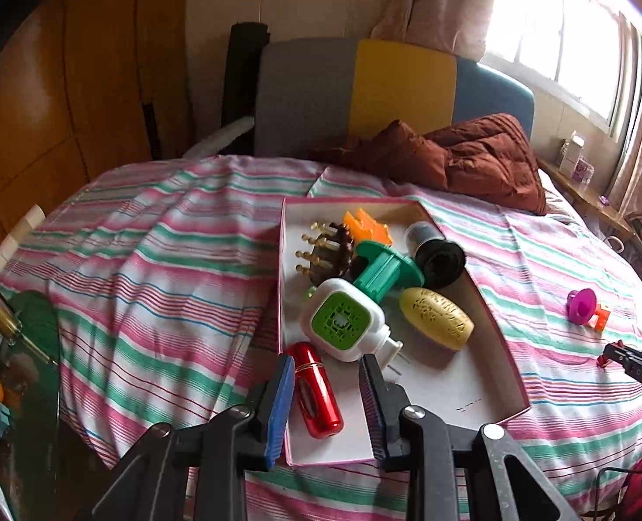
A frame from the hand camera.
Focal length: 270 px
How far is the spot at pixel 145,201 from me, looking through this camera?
Approx. 40.8 centimeters.
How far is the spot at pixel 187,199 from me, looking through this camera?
Approx. 39.9 centimeters.
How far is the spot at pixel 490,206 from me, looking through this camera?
Approx. 44.5 centimeters.
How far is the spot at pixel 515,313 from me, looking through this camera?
Approx. 24.9 centimeters.
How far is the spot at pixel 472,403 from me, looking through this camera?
Approx. 17.1 centimeters.
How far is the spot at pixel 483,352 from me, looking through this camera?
Approx. 20.6 centimeters.
